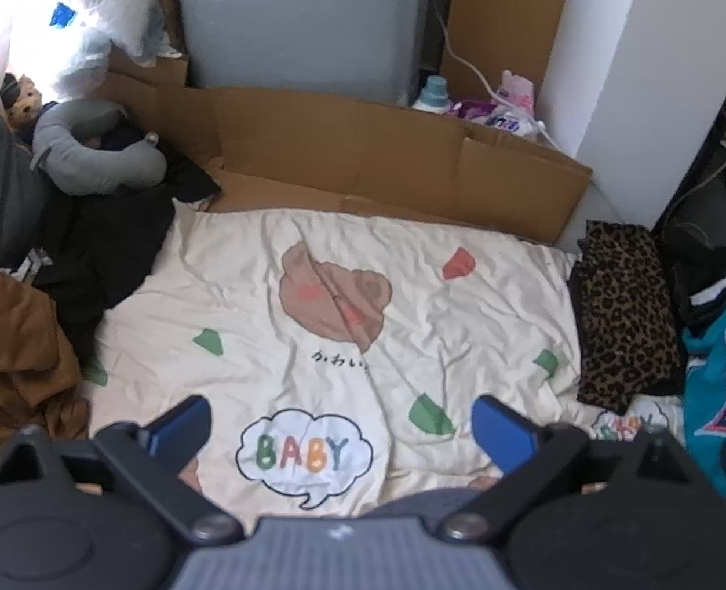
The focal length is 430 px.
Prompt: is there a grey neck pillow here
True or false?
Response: true

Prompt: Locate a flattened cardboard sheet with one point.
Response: column 374, row 151

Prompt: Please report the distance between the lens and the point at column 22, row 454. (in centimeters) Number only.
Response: 7.0

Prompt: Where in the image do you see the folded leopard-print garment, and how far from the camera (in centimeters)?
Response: column 623, row 319, 61.0 cm

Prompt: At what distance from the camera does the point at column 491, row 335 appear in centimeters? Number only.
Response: 66.6

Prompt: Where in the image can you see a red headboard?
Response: not found

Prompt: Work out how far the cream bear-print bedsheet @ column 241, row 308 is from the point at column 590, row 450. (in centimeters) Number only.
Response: 62.3

